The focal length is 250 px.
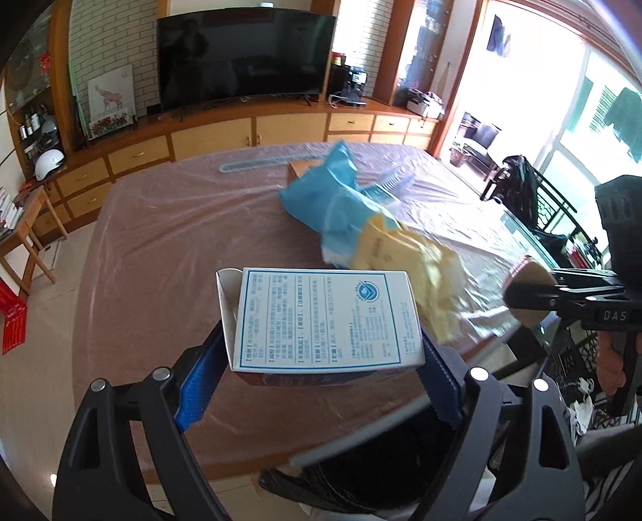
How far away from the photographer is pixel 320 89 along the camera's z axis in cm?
161.1

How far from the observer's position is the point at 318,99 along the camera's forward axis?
1.67 m

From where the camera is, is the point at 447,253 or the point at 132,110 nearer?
the point at 447,253

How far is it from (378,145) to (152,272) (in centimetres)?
50.7

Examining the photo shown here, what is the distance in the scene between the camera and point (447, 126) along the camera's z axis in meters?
2.13

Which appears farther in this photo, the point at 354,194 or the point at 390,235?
the point at 354,194

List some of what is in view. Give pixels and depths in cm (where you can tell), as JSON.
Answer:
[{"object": "TV cabinet", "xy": [249, 132], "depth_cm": 148.5}, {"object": "black bin bag", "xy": [361, 473]}]

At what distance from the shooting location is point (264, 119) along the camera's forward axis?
1.46 m

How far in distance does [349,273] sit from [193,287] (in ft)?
0.59

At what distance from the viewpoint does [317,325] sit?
0.09 m

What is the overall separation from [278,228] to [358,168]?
0.21 metres

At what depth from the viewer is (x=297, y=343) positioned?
8.4 centimetres

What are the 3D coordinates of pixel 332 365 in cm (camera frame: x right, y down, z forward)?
(0.5, 3.7, 8.2)

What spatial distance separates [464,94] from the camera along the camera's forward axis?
1.84 m

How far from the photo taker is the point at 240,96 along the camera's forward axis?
1.42 metres

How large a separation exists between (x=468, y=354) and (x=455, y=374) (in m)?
0.18

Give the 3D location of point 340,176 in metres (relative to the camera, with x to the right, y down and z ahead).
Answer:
(0.024, -0.087, 0.239)

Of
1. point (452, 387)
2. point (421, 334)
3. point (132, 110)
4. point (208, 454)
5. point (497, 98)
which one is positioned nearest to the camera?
point (452, 387)
